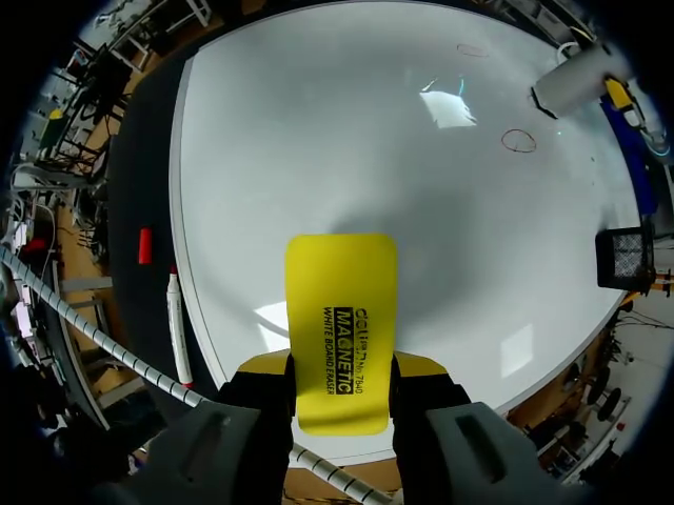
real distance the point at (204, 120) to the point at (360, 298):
23.4 cm
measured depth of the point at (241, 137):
16.4 cm
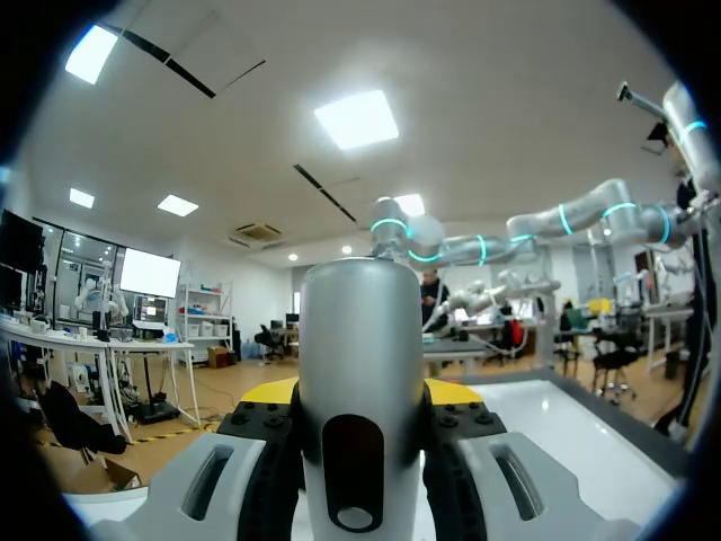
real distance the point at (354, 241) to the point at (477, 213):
241.9 cm
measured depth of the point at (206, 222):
342.3 cm
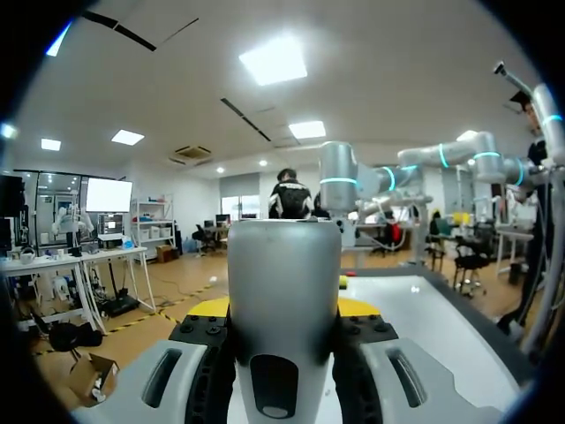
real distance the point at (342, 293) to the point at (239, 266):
57.5 cm
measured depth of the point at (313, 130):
318.7 cm
